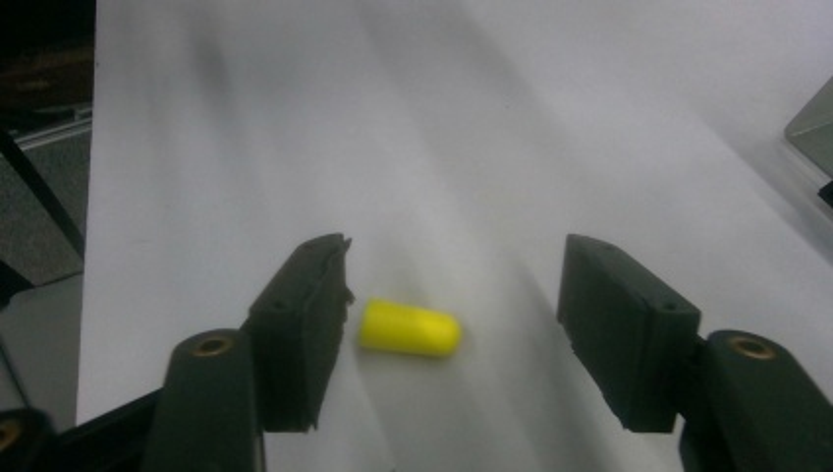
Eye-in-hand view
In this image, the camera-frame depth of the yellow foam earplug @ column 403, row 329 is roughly 10 cm.
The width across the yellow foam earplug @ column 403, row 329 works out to 1 cm.
